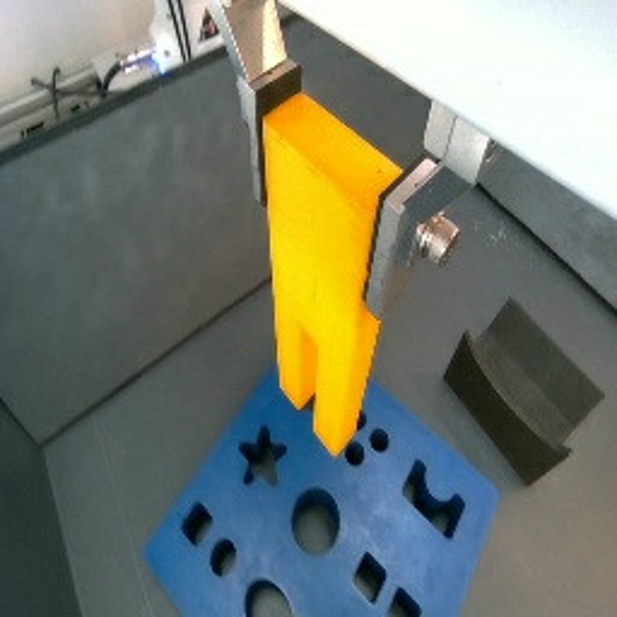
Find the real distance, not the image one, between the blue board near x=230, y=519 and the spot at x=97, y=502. Roughly 159 mm.
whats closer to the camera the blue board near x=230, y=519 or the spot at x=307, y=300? The spot at x=307, y=300.
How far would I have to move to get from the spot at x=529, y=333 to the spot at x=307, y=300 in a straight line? Roughly 372 mm.
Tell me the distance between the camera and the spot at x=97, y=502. Roughly 389 mm.
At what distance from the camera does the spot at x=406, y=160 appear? Roughly 570 mm.
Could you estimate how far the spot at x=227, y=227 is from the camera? Roughly 472 mm.
